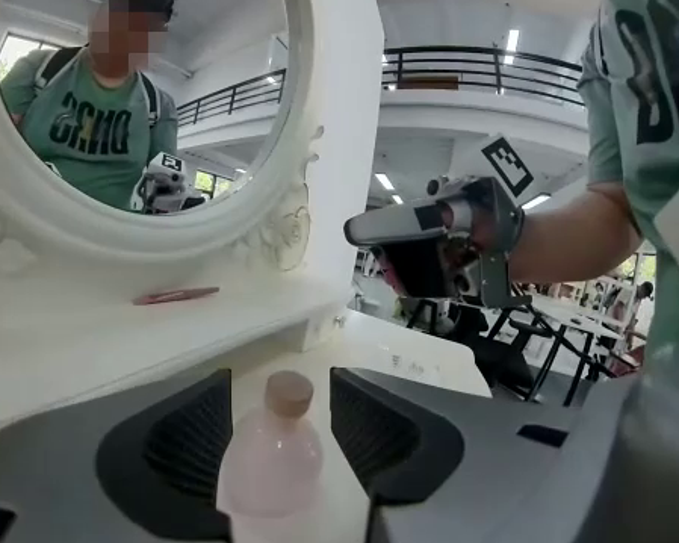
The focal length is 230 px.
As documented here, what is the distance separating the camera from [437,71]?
2485mm

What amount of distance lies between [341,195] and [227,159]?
16.783 feet

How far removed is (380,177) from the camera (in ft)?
15.98

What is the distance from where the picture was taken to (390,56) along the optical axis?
2.58m

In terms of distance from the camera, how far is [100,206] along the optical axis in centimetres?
13.0

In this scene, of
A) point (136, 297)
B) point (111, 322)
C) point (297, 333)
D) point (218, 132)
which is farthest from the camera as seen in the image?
point (218, 132)

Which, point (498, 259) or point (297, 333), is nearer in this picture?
point (498, 259)

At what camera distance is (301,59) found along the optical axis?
1.122 ft

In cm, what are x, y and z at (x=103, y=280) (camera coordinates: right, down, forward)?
(-22.4, 1.3, 14.9)

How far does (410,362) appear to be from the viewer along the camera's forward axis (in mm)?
416

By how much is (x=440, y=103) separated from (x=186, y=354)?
3266 mm

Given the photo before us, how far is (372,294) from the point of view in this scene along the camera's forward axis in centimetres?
338.8

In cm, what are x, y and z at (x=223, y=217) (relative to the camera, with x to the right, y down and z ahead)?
(-14.8, -7.1, 26.4)

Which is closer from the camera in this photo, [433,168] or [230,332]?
[230,332]

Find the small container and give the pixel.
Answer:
(271, 471)

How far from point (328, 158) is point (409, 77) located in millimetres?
3375

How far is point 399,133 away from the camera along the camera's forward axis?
2.81 m

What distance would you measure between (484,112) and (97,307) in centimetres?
341.0
